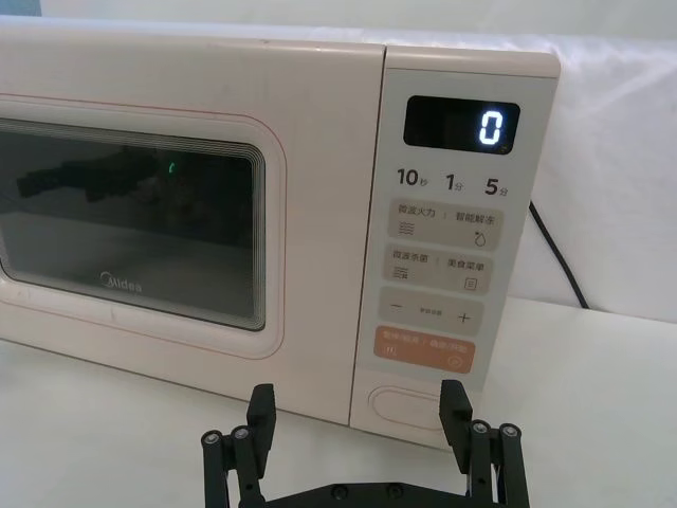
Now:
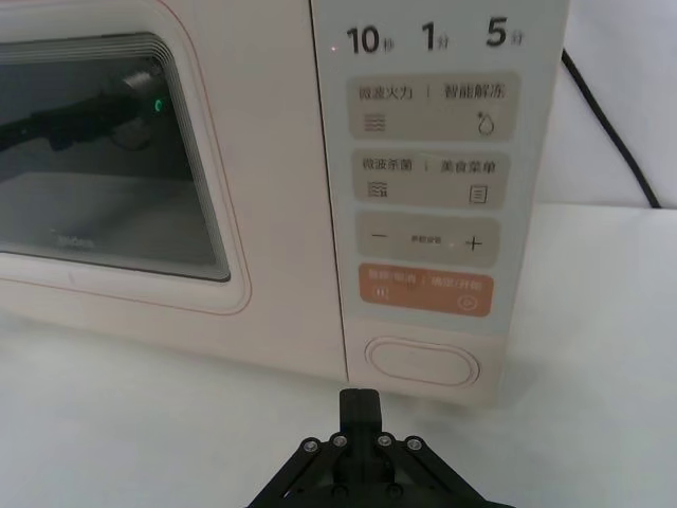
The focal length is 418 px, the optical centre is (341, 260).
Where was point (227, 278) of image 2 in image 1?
[260, 329]
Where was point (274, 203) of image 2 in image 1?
[319, 274]
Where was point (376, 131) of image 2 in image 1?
[406, 234]
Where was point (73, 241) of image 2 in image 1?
[123, 284]
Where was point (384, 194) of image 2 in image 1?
[405, 276]
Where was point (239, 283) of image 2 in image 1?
[273, 333]
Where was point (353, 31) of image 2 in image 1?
[402, 170]
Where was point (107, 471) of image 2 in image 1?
[133, 490]
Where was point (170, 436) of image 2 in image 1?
[190, 463]
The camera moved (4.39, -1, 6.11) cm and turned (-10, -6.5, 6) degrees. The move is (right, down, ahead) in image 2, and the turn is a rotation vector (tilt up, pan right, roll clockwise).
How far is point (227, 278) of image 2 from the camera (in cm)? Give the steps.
Same point in image 1: (260, 329)
Lens distortion: small
With the camera's turn undone = (260, 329) rotated by (10, 6.5, -6) degrees = (313, 260)
Shift in x = 313 - 227 = 86 px
Pixels from centre = 313 - 341 = -28 px
Depth = (focal length · move right - pixels from centre · move ahead) / shift = (418 · 4.39 - (-28) · 6.11) / 86 = (1835.02 - (-171.08)) / 86 = 2006.1 / 86 = 23.3 cm
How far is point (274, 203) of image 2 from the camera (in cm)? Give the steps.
Same point in image 1: (319, 274)
Lens distortion: small
With the camera's turn undone = (319, 274) rotated by (10, 6.5, -6) degrees = (364, 200)
Shift in x = 364 - 274 = 90 px
Pixels from centre = 364 - 341 = 23 px
Depth = (focal length · move right - pixels from centre · move ahead) / shift = (418 · 4.39 - 23 · 6.11) / 90 = (1835.02 - 140.53) / 90 = 1694.49 / 90 = 18.8 cm
